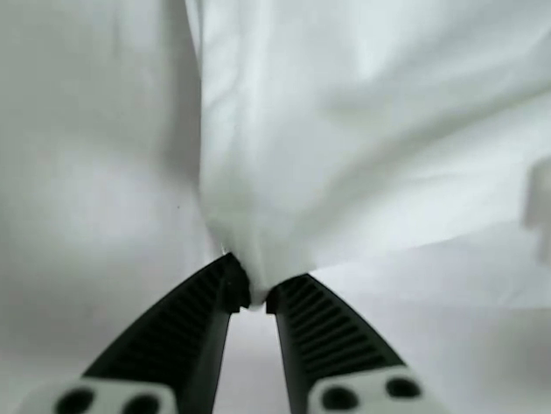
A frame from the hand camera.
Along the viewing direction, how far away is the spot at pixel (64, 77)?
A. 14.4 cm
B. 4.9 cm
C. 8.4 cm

A

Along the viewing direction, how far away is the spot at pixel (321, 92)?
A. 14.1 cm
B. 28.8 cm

A

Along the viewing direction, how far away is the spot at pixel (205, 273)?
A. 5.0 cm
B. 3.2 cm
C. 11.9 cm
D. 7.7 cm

C

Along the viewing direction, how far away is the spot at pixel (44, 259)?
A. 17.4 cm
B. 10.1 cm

A

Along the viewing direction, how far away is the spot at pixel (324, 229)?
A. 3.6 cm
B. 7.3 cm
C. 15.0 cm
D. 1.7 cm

C

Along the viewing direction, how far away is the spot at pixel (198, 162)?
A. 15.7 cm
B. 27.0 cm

A

